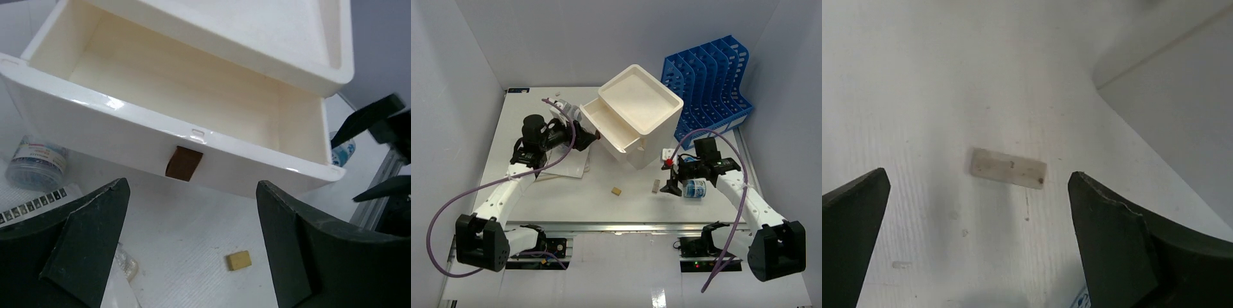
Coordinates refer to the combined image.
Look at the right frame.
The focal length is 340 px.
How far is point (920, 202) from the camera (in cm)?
25.2
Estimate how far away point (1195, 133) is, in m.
0.21
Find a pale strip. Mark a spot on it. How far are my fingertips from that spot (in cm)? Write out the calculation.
Where the fingertips would meet: at (977, 180), depth: about 14.9 cm
Pale strip: at (1007, 168), depth: about 25.8 cm
Forward = object depth - fingertip depth = 25.8 - 14.9 = 10.9 cm
Right of the fingertips: about 1.8 cm
Down from the fingertips: about 0.3 cm
Distance = sqrt(forward^2 + right^2 + down^2) = sqrt(10.9^2 + 1.8^2 + 0.3^2) = 11.1 cm
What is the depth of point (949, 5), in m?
0.27
